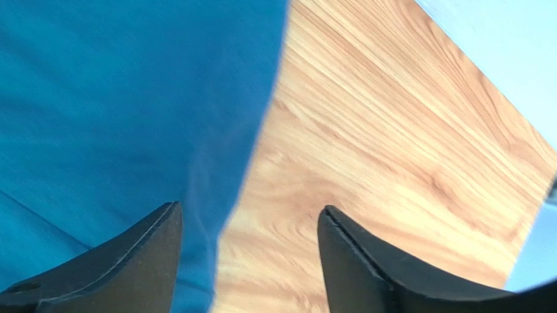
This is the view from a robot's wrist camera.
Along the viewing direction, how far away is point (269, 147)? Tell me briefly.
Point (269, 147) is at a depth of 8.5in.
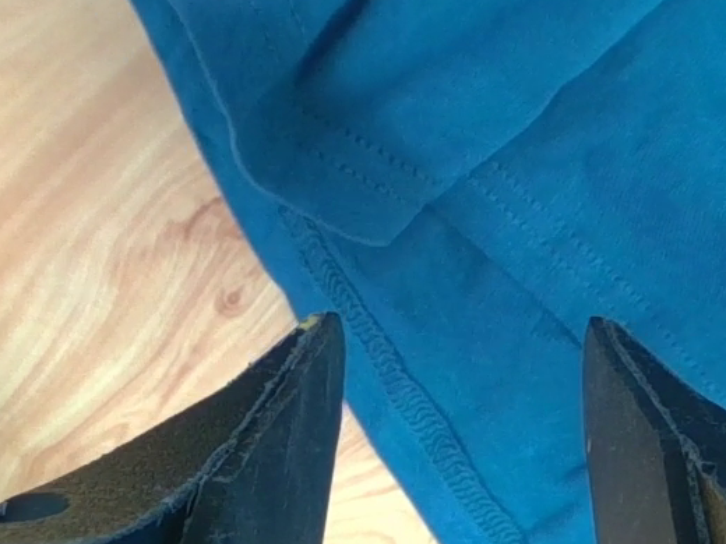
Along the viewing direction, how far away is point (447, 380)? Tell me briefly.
Point (447, 380) is at a depth of 8.7in.
